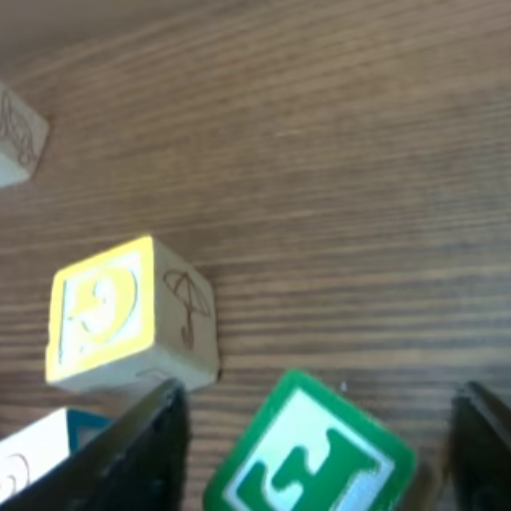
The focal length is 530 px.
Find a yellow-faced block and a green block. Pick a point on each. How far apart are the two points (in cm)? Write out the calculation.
Yellow-faced block: pixel (133, 327), depth ≈ 11.8 cm
Green block: pixel (316, 460), depth ≈ 9.0 cm
Offset in the image plane ≈ 4.4 cm
Depth offset = 11.8 - 9.0 = 2.8 cm
Distance = √(offset in the image plane² + depth offset²) = √(4.4² + 2.8²) = 5.2 cm
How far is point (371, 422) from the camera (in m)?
0.090
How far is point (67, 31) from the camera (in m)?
0.264
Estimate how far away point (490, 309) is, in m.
0.124
